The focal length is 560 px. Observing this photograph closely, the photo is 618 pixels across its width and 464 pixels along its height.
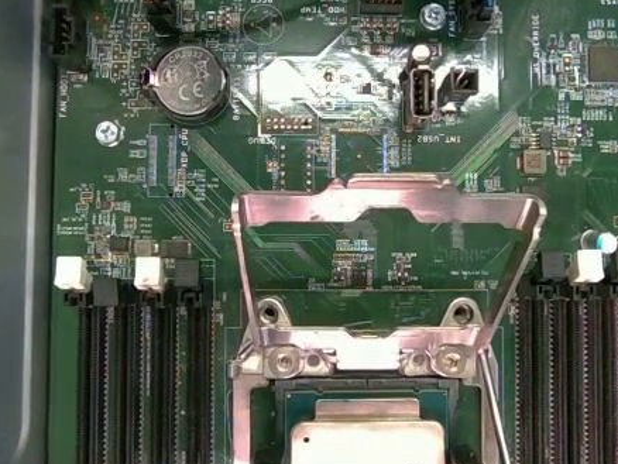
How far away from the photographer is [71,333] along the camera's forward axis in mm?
161

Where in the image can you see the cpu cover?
(390, 200)

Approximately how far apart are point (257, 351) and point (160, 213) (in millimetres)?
49

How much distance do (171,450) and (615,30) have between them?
179mm

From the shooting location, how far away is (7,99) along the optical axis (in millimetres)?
147

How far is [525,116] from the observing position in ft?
0.53

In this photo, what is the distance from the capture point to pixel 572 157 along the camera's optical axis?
6.34 inches

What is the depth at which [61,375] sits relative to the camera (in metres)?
0.16

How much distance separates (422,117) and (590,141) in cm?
5.3

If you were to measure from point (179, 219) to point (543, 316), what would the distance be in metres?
0.11

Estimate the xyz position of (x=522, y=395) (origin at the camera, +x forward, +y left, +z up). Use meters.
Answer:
(0.156, -0.061, -0.047)

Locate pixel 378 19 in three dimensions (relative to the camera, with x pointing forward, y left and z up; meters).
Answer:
(0.164, -0.021, 0.063)

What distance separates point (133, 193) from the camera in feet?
0.54

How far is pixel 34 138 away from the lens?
0.521ft

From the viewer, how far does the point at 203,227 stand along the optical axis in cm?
16.3

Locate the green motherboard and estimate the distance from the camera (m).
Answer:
[308,85], 0.164 m
